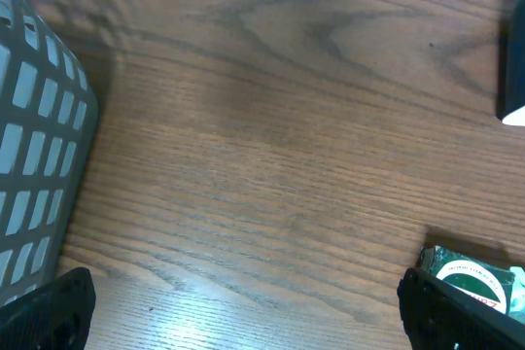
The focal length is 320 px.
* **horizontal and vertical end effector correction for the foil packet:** Right 20.2cm and down 11.3cm.
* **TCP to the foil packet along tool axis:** 11.1cm.
